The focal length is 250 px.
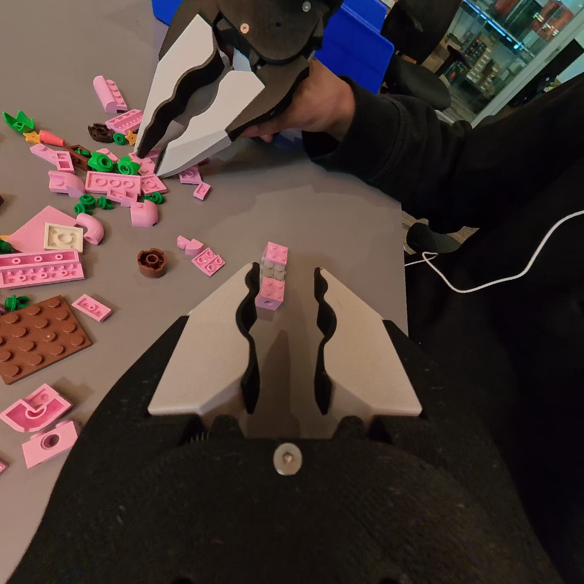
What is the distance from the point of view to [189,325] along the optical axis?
90mm

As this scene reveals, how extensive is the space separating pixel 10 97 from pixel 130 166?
0.098 metres

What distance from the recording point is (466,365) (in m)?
0.194

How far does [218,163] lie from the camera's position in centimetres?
22.6

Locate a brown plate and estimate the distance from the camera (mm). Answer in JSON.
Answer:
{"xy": [38, 338], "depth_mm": 118}

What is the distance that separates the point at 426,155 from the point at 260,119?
21.4 cm

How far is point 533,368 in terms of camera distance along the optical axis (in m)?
0.171

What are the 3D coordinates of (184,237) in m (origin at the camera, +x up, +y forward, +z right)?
(0.039, 0.178, -0.078)

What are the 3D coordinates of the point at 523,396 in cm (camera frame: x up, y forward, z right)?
(-7.2, 16.9, 16.0)

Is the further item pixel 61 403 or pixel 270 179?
pixel 270 179

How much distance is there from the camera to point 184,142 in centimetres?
17.4

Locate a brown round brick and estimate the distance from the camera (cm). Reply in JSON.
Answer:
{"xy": [151, 262], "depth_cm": 15.5}

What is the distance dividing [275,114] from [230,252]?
10.5 centimetres

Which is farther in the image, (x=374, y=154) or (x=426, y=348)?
(x=374, y=154)

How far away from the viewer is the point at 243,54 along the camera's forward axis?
0.588ft

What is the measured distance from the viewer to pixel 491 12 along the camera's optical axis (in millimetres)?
3843

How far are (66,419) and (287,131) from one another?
0.331 metres

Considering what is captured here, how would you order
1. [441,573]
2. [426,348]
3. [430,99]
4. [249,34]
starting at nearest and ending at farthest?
[441,573], [249,34], [426,348], [430,99]

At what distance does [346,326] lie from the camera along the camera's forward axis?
3.54 inches
